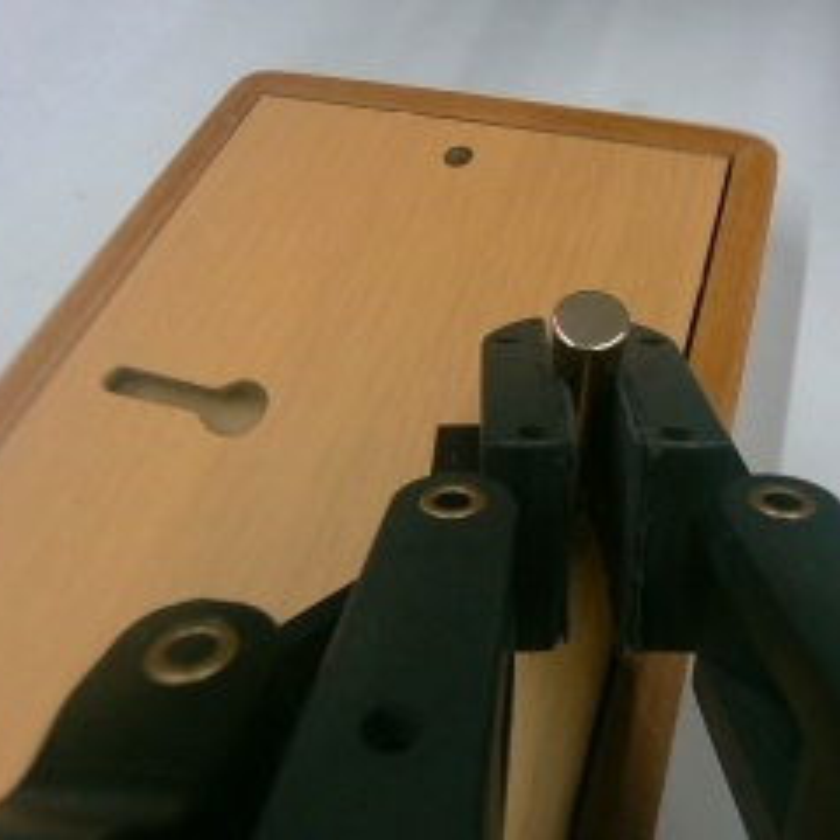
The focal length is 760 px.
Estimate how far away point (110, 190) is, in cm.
19.0
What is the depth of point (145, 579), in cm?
11.0
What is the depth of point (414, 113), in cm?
16.1
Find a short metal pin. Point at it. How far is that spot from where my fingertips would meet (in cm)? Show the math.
Where the fingertips would meet: at (555, 387), depth ~ 10.8 cm
Short metal pin: at (589, 323), depth ~ 9.3 cm
Ahead = object depth - fingertip depth = 9.3 - 10.8 = -1.5 cm
Right of the fingertips ~ 0.4 cm
Down from the fingertips ~ -0.7 cm
Straight-line distance = sqrt(ahead**2 + right**2 + down**2) = sqrt((-1.5)**2 + 0.4**2 + (-0.7)**2) = 1.7 cm
